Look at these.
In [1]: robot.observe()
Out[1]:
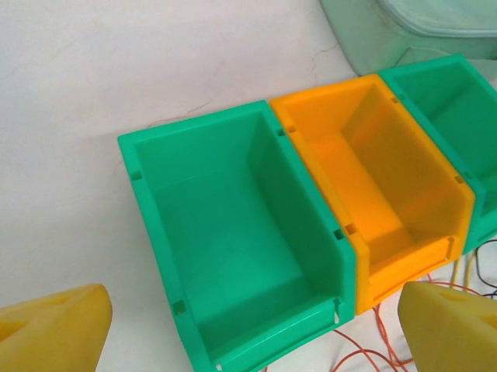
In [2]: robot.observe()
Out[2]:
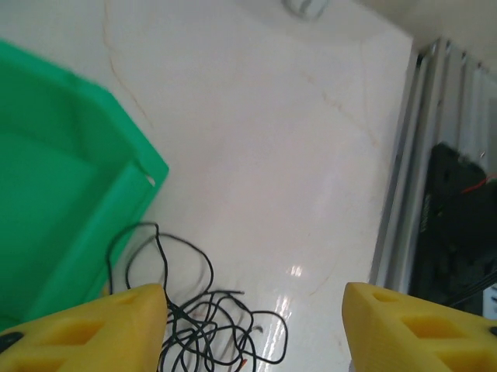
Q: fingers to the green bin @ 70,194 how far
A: 15.9 centimeters
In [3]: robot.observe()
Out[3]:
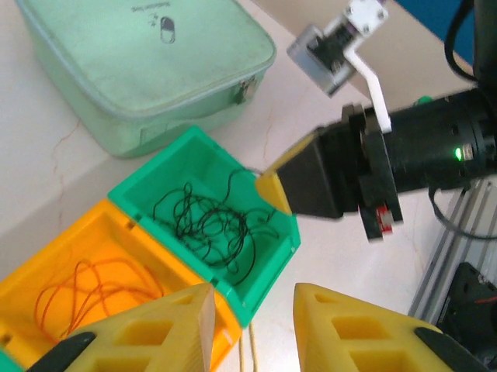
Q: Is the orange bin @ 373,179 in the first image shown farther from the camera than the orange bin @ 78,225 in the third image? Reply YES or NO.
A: YES
